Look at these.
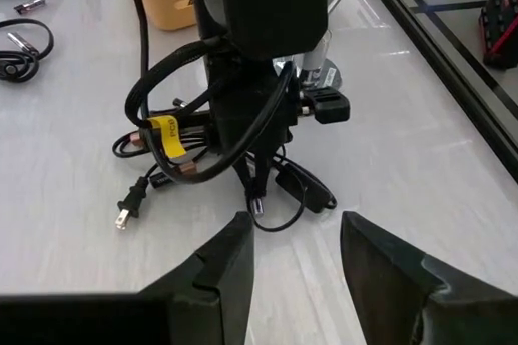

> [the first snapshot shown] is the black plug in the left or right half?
left
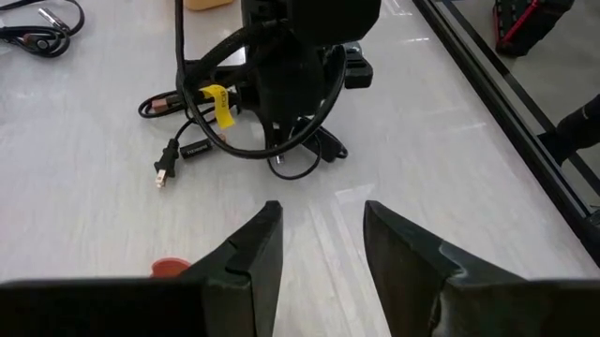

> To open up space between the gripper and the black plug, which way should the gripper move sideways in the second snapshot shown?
right
